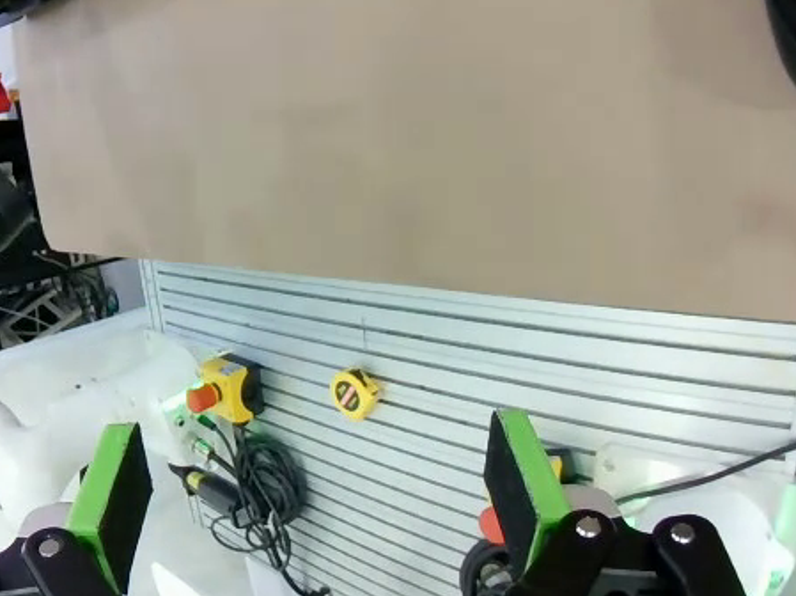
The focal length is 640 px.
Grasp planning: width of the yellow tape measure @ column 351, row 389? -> 0.058 meters
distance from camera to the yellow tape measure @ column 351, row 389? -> 0.760 meters
